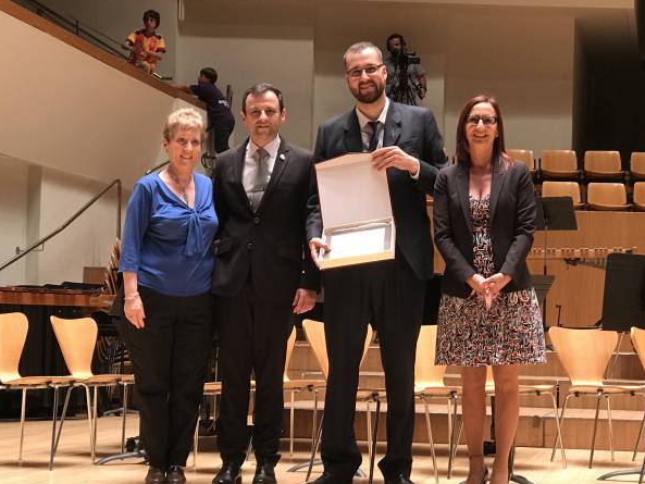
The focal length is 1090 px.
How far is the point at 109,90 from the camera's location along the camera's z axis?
1116 centimetres

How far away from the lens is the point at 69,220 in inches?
446

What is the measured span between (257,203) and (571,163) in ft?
24.1

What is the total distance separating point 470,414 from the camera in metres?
4.15

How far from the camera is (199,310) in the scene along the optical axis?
4.38 meters

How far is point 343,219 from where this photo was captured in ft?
13.4

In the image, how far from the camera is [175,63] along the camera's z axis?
13.9m

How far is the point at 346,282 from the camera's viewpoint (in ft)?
13.6

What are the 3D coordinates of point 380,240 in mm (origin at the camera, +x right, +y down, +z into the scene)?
(211, -4, 3974)

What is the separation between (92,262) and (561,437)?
7.36m

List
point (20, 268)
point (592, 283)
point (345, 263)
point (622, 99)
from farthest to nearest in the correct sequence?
point (622, 99), point (20, 268), point (592, 283), point (345, 263)

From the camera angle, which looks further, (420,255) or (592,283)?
(592,283)

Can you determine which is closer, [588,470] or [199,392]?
[199,392]

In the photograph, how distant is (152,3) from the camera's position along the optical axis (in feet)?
45.1

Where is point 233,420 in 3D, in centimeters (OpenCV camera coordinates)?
(-35, 71, 432)

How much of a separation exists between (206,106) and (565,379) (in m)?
7.13

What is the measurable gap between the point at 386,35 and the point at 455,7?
0.97 meters

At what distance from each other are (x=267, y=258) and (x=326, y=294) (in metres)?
0.29

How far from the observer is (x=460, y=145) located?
418cm

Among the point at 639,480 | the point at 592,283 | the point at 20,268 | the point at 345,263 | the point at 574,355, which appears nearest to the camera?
the point at 345,263

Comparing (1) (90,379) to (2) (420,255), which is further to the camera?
(1) (90,379)

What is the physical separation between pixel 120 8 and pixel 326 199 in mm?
10304

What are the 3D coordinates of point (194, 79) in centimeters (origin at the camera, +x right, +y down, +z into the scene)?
(-163, -206, 1397)
